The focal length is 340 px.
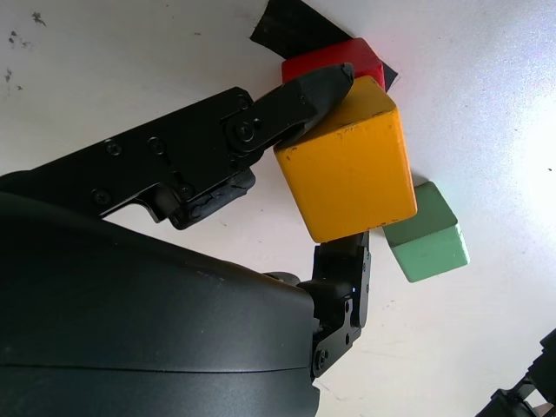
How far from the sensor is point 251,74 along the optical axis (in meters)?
0.185

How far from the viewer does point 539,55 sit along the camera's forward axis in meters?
0.188

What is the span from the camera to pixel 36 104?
0.633 ft

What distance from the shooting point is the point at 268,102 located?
9.1 cm

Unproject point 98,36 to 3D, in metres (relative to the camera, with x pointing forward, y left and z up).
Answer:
(0.172, 0.095, 0.088)

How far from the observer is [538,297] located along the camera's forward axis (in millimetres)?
326

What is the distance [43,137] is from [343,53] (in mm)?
183

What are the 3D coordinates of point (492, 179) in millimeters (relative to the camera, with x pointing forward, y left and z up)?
(239, -146, 21)

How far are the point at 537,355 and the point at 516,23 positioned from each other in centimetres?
38.7

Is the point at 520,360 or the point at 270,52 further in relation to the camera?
the point at 520,360

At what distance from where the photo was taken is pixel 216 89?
0.189 m

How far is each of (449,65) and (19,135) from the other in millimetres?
255

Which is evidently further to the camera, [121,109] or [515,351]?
[515,351]

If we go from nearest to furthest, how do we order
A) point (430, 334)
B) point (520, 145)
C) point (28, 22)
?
point (28, 22), point (520, 145), point (430, 334)

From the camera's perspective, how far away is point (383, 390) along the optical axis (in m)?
0.421

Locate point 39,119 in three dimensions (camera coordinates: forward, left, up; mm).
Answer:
(198, 144, 53)

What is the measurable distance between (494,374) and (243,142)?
1.578 feet

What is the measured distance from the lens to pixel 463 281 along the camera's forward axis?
12.03 inches

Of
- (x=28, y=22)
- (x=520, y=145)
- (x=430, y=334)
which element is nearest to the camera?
(x=28, y=22)

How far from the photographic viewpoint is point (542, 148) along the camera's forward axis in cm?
22.6

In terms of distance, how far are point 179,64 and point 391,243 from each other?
0.530 ft

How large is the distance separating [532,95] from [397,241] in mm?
118

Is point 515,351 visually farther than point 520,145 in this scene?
Yes
